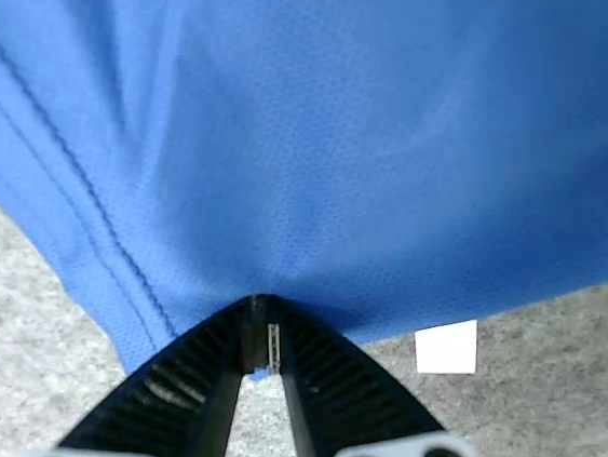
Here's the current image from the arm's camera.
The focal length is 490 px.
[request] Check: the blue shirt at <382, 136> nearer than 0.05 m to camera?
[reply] no
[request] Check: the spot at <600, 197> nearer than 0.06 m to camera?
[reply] no
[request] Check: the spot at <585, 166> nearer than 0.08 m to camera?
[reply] no
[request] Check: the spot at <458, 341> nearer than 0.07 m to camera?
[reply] no
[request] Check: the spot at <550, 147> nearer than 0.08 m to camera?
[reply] no
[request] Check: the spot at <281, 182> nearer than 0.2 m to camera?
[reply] yes
